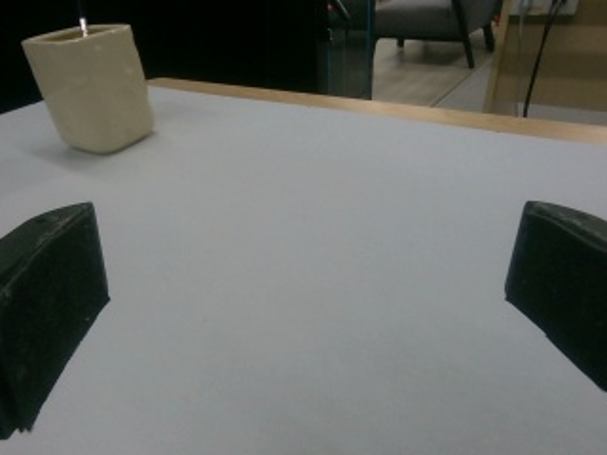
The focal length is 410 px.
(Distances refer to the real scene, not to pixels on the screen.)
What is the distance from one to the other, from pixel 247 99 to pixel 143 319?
1.242 feet

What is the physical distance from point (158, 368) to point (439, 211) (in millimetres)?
199

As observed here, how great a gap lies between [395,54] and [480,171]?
3.702 m

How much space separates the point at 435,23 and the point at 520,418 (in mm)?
3416

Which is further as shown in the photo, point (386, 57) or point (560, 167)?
point (386, 57)

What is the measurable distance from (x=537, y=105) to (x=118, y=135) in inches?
56.45

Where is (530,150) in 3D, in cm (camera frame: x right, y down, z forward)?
(18.4, -6.2, 34.6)

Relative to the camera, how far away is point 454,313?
20.6 centimetres

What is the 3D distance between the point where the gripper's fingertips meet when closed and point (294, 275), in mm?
128

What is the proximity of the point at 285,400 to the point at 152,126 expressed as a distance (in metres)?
0.353

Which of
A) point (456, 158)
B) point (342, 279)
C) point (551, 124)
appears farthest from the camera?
point (551, 124)

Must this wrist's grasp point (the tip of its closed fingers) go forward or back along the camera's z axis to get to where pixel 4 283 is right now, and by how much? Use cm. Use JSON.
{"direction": "back", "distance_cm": 5.5}

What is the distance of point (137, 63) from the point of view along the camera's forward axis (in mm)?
396

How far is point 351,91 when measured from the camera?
2039mm

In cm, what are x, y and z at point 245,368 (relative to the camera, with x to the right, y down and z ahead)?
(-2.7, 6.5, 18.7)

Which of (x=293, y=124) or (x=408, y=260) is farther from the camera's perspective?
(x=293, y=124)

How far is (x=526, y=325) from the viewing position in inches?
7.78

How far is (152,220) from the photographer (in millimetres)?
297

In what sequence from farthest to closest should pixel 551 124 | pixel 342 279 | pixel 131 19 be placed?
pixel 131 19, pixel 551 124, pixel 342 279

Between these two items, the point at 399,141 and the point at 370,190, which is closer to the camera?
the point at 370,190

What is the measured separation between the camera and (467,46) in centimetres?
311.5

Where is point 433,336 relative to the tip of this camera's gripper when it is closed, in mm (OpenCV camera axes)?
(59, 44, 83)

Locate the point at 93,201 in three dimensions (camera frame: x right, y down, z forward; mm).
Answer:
(-172, -21, 326)

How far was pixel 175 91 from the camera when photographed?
1.894 ft

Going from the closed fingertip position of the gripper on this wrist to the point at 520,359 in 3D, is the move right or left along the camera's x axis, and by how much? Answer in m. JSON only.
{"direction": "right", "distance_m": 0.091}

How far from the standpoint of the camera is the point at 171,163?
376 mm

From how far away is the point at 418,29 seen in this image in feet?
10.248
